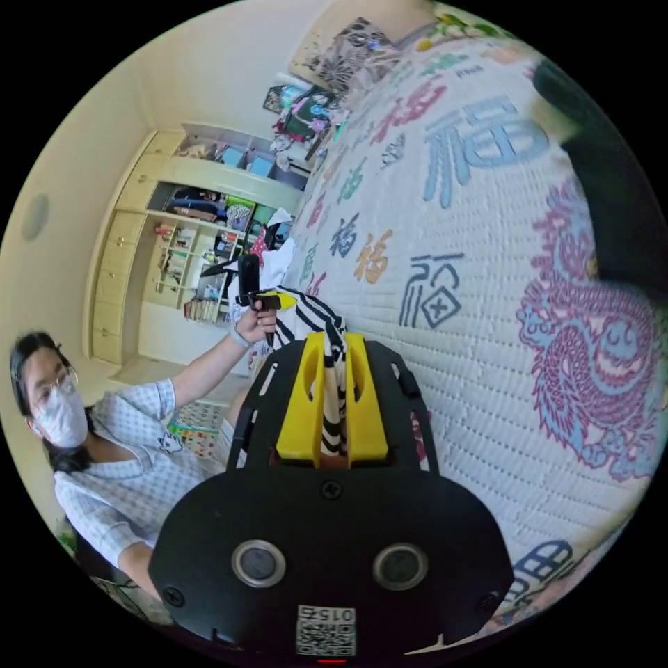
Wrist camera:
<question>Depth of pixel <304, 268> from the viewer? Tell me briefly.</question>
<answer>That's 45.5 cm.</answer>
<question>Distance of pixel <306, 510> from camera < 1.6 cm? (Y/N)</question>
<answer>N.</answer>
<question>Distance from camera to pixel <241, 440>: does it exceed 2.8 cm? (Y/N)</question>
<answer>Y.</answer>
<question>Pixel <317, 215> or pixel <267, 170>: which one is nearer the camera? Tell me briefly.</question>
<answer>Pixel <317, 215>.</answer>
